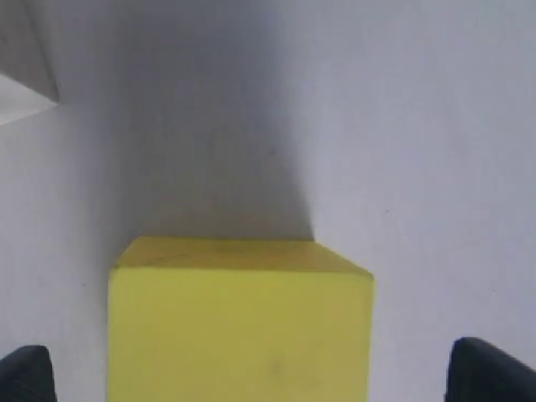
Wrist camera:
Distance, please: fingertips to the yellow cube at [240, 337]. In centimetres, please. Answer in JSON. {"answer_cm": 1.1}
